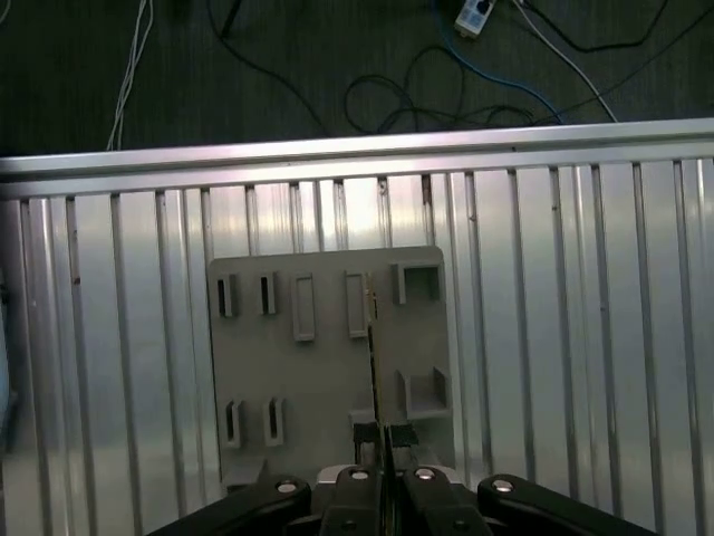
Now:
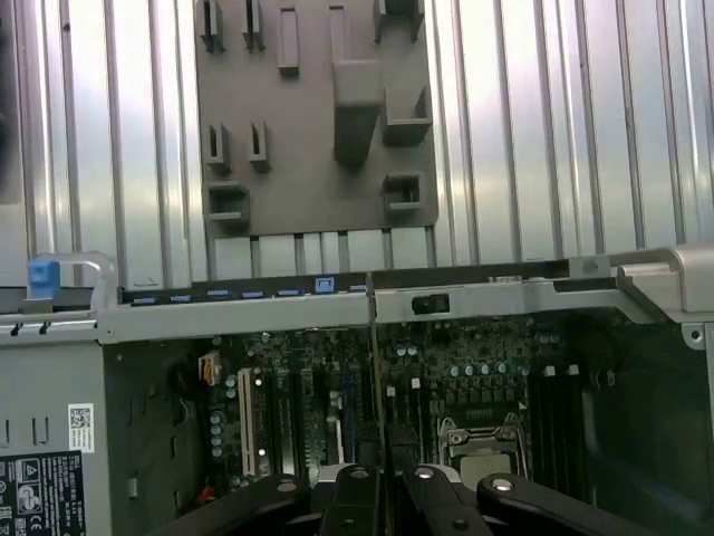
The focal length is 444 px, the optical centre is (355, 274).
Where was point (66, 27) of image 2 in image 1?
[77, 281]
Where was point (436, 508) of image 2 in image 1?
on the gripper
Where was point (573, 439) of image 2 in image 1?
out of view
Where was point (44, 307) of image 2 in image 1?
out of view
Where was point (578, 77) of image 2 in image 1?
[599, 327]
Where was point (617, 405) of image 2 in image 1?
out of view
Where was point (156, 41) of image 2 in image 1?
[168, 300]
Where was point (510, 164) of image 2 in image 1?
[528, 420]
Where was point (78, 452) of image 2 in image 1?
out of view
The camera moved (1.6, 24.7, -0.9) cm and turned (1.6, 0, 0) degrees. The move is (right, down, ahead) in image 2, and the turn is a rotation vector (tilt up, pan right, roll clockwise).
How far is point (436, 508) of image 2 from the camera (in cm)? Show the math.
Same point in image 1: it moves with the camera, so can't triangulate
Depth by eye: about 9.7 cm
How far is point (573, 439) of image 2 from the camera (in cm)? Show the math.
Same point in image 1: out of view, so can't triangulate
Depth by eye: about 38.2 cm
